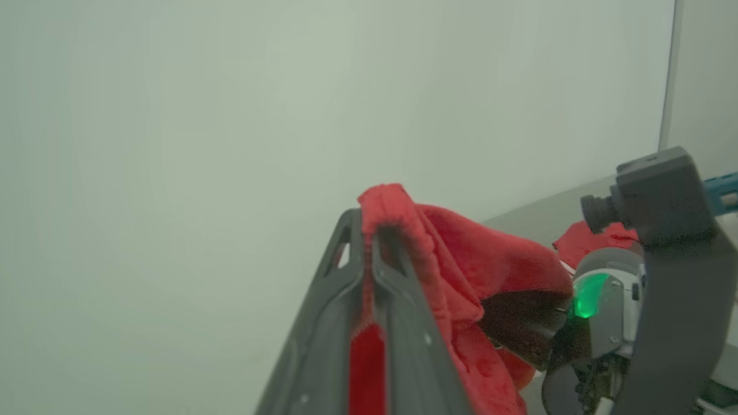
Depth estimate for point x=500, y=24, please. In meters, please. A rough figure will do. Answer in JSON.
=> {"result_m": 0.81}
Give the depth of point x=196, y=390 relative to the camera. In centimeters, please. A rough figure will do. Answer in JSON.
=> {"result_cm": 61}
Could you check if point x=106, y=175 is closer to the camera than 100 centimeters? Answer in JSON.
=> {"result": true}
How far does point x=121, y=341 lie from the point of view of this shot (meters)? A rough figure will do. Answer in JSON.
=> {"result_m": 0.52}
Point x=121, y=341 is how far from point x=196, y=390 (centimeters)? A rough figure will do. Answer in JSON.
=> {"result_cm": 16}
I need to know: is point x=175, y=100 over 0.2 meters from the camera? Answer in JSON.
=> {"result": true}
